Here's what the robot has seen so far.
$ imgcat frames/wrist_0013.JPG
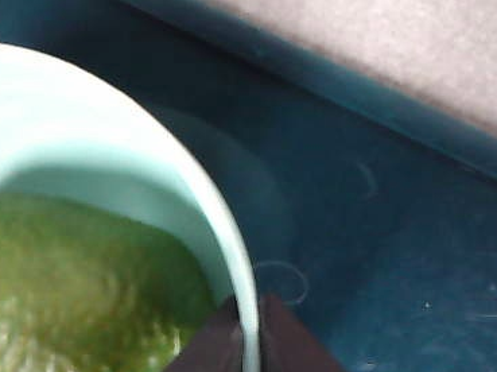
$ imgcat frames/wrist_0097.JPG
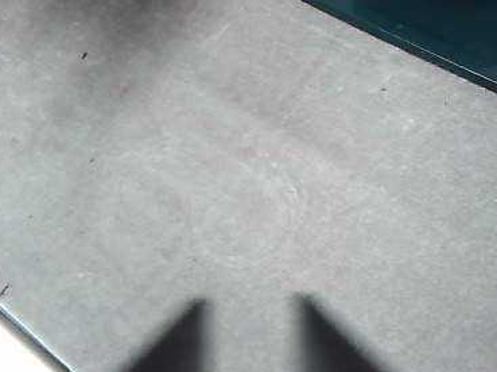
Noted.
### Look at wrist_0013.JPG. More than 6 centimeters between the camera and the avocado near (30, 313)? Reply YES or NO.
YES

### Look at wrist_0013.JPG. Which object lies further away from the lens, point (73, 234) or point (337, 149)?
point (337, 149)

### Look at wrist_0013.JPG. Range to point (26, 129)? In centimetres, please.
13.9 centimeters

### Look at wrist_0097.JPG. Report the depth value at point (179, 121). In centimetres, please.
36.9 centimeters

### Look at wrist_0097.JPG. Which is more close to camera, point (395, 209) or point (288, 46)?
point (395, 209)

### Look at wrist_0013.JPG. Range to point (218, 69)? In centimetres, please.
17.1 centimeters

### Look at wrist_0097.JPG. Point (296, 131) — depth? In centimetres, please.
34.7 centimeters

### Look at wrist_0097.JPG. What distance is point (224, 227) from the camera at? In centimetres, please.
33.8 centimeters

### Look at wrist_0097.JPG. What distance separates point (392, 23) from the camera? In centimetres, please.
34.9 centimeters

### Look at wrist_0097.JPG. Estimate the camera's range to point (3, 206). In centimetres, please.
38.0 centimeters

